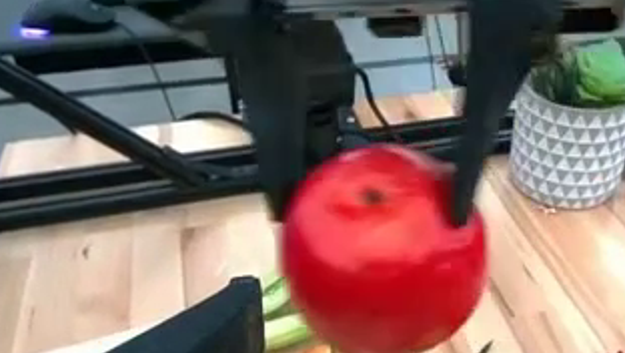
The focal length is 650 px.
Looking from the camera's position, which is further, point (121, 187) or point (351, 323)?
point (121, 187)

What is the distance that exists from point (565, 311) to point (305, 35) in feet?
1.409

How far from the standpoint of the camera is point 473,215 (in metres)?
0.226

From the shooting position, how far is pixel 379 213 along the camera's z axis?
217 millimetres

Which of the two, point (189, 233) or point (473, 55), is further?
point (189, 233)

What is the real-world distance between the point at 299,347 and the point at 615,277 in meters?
0.313

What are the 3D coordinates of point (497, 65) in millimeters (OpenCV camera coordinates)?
(63, -38, 213)

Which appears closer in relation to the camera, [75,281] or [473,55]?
[473,55]

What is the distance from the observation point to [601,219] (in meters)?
0.674

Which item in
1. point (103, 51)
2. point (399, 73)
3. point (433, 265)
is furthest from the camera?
point (399, 73)

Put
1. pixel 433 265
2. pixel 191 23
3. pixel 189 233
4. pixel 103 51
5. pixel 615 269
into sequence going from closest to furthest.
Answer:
1. pixel 433 265
2. pixel 191 23
3. pixel 615 269
4. pixel 189 233
5. pixel 103 51

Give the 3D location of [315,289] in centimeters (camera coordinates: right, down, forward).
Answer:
(0.2, 3.9, 22.8)

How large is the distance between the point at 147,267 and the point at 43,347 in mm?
114

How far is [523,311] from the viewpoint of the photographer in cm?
57.1

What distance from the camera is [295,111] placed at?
0.245 metres

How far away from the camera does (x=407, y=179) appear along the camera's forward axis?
22.1 cm

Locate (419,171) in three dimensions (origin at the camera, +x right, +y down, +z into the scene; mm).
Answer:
(38, -2, 223)

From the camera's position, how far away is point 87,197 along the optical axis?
73.8 centimetres

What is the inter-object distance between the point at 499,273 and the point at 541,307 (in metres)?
0.056

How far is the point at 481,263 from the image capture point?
23.1cm

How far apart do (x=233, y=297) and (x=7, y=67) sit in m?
0.603

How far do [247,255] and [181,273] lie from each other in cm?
6.3

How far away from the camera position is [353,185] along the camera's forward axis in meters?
0.225
